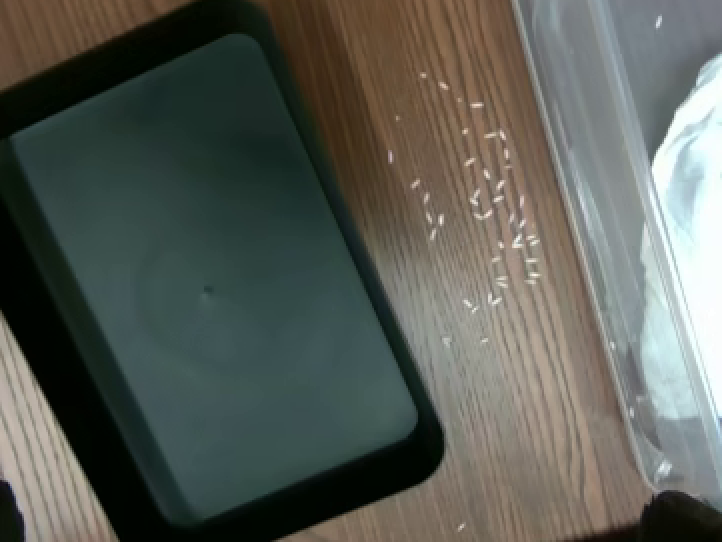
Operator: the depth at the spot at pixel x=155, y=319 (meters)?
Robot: The camera is 0.371 m from the spot at pixel x=155, y=319.
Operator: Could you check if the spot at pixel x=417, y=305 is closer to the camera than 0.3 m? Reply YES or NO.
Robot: NO
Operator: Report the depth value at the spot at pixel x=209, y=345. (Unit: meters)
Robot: Close to 0.374 m.
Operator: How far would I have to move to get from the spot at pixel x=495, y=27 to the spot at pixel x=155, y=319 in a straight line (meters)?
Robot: roughly 0.249 m
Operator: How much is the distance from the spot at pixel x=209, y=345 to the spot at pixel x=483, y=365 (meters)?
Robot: roughly 0.160 m
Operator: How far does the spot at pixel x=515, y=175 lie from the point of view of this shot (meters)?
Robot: 0.366 m or so.
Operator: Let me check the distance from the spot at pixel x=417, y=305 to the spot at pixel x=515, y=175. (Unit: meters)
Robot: approx 0.091 m
